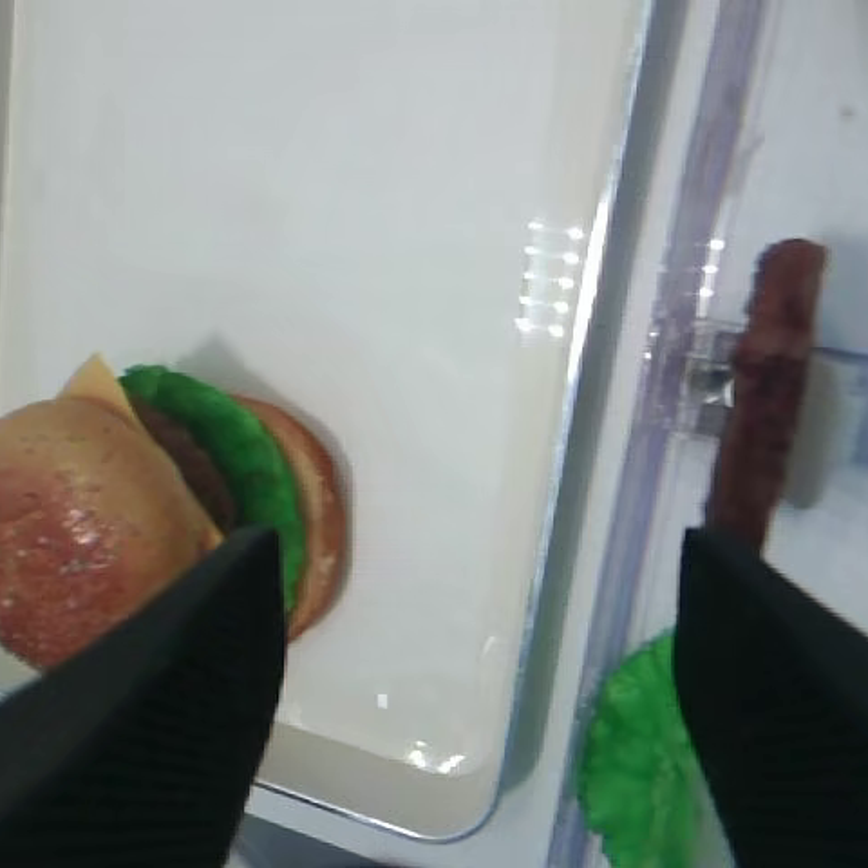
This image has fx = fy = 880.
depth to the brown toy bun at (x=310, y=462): 31.4 cm
